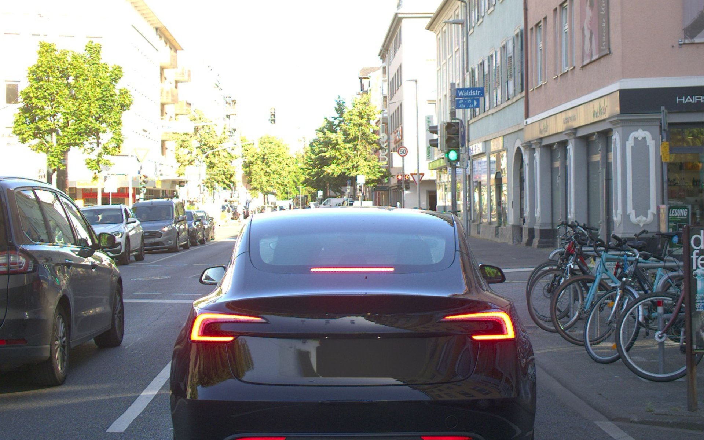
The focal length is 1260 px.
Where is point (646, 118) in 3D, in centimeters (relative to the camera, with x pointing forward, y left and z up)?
(2701, -638, 206)

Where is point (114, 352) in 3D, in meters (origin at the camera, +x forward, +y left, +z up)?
(12.64, 2.37, -1.37)

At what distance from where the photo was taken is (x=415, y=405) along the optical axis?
18.5 feet

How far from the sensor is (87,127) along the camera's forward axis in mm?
44086

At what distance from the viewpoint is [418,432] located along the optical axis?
564 centimetres

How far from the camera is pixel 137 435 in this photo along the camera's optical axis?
810cm

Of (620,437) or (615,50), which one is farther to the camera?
(615,50)

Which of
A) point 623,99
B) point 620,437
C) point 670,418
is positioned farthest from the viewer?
point 623,99

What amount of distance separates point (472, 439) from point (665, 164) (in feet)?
73.0

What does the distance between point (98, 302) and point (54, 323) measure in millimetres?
1648

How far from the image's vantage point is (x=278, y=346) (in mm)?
5806

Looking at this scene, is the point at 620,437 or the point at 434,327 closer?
the point at 434,327

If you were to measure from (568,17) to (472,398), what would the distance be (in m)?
30.4

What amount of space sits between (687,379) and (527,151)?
3285 cm

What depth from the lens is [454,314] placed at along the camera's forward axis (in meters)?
5.67

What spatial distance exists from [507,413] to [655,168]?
22205mm

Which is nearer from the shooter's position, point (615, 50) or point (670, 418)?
point (670, 418)

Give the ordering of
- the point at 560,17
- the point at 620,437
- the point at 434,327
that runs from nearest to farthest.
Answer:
the point at 434,327, the point at 620,437, the point at 560,17

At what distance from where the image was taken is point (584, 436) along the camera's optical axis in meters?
7.99

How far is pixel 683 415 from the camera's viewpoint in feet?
28.2

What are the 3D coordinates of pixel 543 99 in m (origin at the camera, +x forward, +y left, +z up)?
(38.68, -5.99, 3.56)

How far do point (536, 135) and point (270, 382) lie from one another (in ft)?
114

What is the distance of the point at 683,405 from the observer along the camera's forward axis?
908 cm
